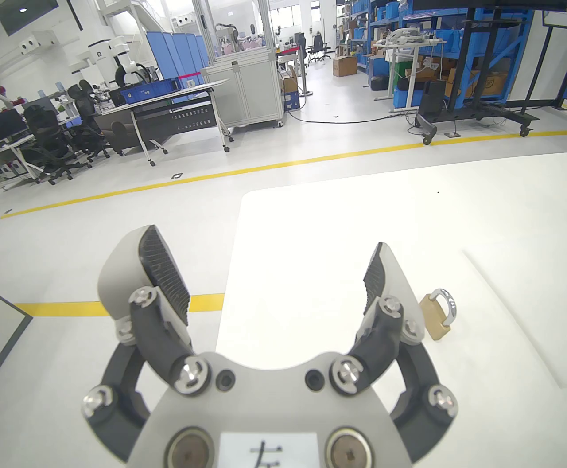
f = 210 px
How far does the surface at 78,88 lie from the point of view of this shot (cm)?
302.1
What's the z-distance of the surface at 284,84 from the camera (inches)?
128.4
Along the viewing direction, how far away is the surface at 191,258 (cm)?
144.4
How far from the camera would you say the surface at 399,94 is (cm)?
248.9
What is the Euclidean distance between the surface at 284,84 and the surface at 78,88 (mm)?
3229
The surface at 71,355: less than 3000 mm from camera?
yes
